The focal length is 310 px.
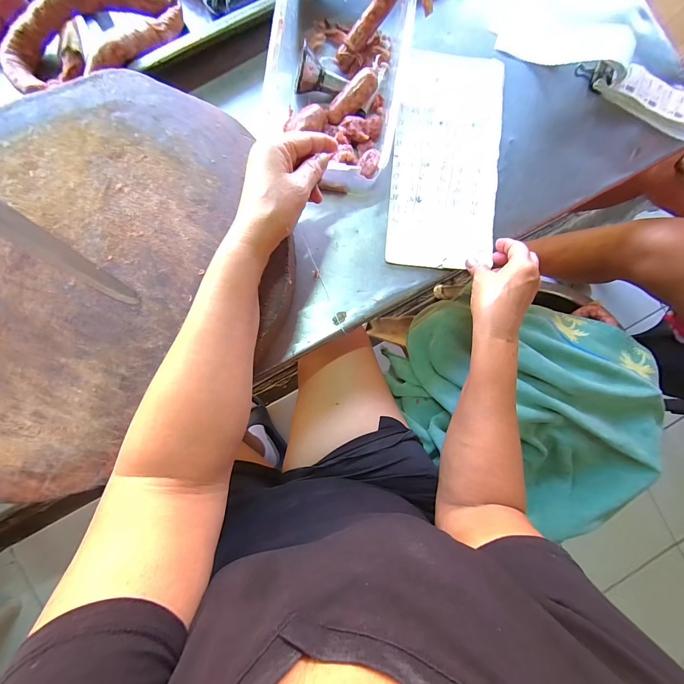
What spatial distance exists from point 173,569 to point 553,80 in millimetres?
723

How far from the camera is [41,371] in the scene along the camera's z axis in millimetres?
311

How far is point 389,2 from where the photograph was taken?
0.384 meters

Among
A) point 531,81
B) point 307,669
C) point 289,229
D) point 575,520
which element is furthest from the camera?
point 575,520

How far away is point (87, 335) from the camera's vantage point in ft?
1.029

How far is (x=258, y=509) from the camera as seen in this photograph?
1.174 ft

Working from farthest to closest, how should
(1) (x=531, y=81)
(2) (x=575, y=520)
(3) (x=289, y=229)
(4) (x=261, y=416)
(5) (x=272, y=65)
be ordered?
(4) (x=261, y=416) → (2) (x=575, y=520) → (1) (x=531, y=81) → (5) (x=272, y=65) → (3) (x=289, y=229)

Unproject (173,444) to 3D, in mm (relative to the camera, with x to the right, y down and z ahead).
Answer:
(-135, 82, 251)

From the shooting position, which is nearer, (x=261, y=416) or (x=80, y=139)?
(x=80, y=139)

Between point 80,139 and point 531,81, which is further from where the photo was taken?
point 531,81

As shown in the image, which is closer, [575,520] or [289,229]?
[289,229]

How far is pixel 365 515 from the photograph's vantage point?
279mm

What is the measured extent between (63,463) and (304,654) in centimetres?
28.9

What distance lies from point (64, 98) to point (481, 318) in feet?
1.659

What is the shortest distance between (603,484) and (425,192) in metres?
0.563

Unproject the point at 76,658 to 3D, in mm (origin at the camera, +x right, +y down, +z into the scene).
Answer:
(-132, 158, 156)

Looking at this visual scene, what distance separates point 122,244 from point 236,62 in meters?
0.330

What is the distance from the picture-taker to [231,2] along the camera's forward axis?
0.401m

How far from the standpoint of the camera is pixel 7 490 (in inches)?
11.78

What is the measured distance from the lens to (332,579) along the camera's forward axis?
0.208m

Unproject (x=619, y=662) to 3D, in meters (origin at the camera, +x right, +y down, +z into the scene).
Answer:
(0.135, 0.156, 0.152)

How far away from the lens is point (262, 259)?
0.287 m

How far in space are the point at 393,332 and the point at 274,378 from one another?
17.55 inches
